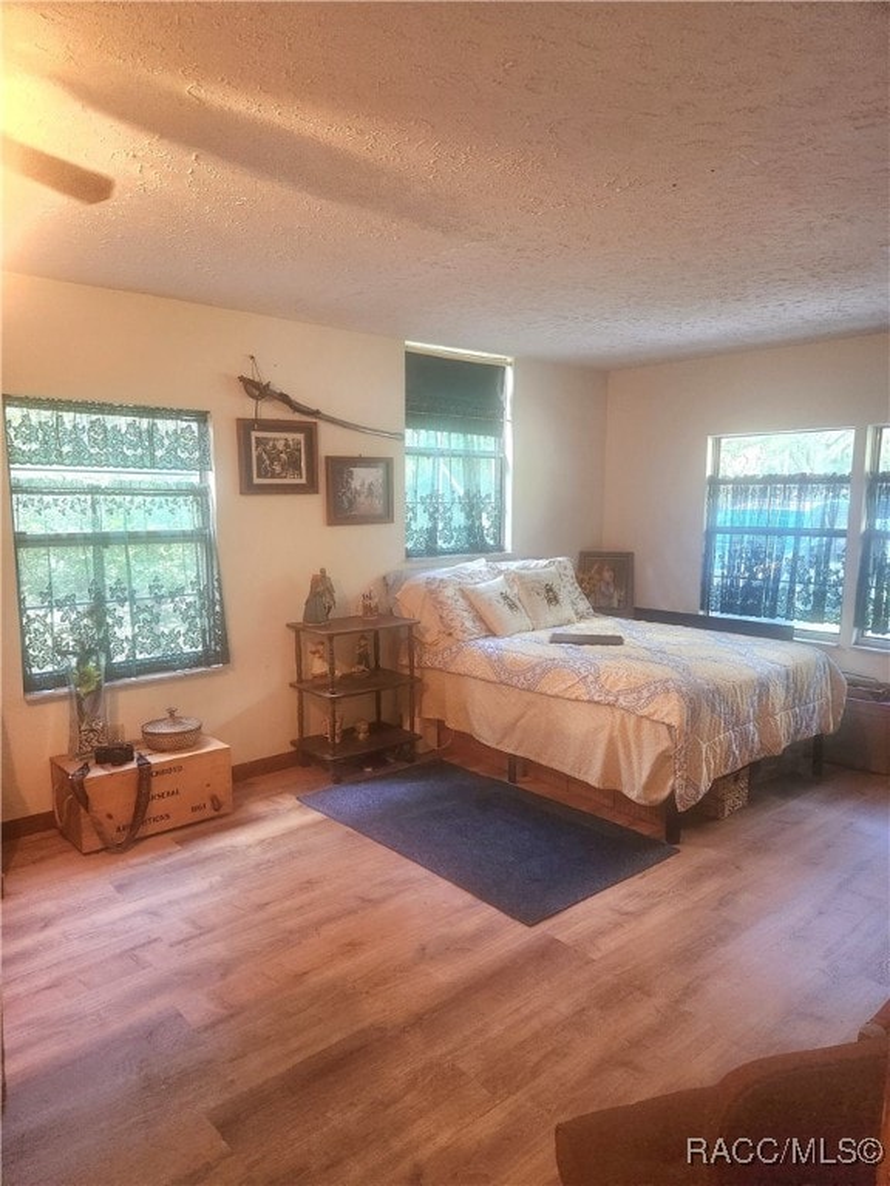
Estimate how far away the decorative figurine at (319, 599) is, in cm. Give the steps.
Edges: (324, 569), (309, 623)
Real size ≈ 31.1 cm
Apparent size = √((324 - 309)² + (623 - 569)²) = 56 px
Focal length ≈ 740 px
Depth = focal length × real size / apparent size = 740 × 31.1 / 56 = 411.0 cm
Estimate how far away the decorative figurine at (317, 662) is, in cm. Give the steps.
Edges: (318, 641), (318, 678)
Real size ≈ 21.3 cm
Apparent size = 678 - 641 = 37 px
Depth = focal length × real size / apparent size = 740 × 21.3 / 37 = 426.0 cm
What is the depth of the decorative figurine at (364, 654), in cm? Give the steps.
Edges: (363, 634), (363, 674)
Real size ≈ 23.7 cm
Apparent size = 674 - 634 = 40 px
Depth = focal length × real size / apparent size = 740 × 23.7 / 40 = 438.4 cm
